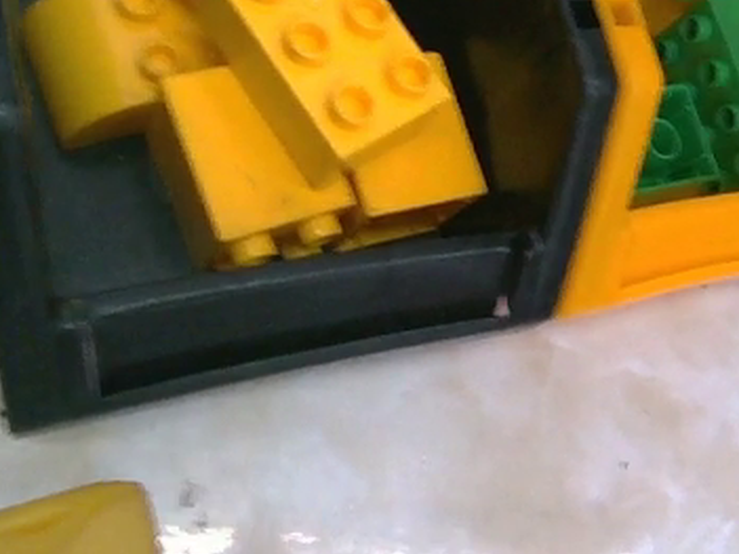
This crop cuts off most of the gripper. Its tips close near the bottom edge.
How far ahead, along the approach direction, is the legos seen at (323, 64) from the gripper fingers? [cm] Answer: I'd say 10.1 centimetres.
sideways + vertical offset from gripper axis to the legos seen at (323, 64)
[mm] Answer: Go 34 millimetres to the left and 27 millimetres up.
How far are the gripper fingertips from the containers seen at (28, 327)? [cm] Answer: It measures 9.3 centimetres.
